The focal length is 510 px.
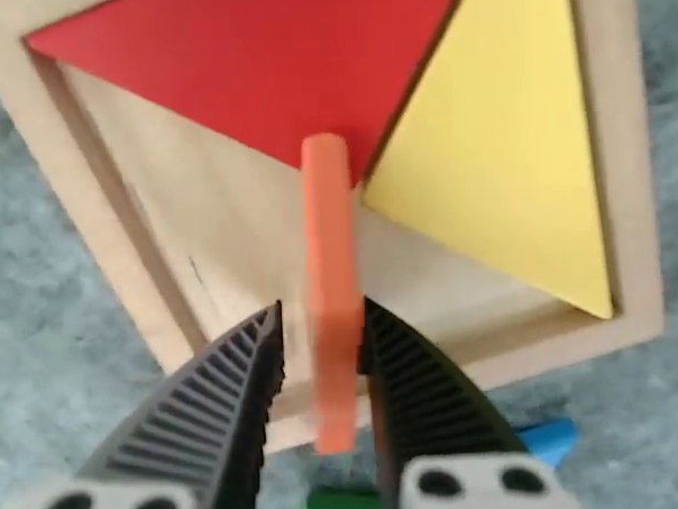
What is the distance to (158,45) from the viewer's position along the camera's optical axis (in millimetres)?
98

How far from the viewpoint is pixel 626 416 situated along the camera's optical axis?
0.489ft

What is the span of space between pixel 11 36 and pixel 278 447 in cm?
11.3

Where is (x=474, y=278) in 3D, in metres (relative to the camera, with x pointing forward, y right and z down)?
(0.129, 0.034, 0.006)

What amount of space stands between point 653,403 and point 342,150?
4.73 inches

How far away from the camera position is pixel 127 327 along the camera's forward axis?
13.4cm

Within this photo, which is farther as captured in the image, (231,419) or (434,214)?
(434,214)

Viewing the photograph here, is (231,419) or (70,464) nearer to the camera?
(231,419)

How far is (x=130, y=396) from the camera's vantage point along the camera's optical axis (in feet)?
0.468

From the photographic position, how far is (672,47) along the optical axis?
0.360 feet

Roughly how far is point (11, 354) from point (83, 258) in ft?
0.123

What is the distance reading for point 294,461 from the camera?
0.153 meters

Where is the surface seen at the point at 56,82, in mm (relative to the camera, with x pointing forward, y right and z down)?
(104, -58, -35)

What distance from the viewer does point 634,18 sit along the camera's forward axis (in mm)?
100

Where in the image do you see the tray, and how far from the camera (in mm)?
(97, 210), 111 mm

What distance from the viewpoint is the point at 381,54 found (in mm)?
100

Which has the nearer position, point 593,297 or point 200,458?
point 200,458

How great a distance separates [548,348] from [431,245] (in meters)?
0.040
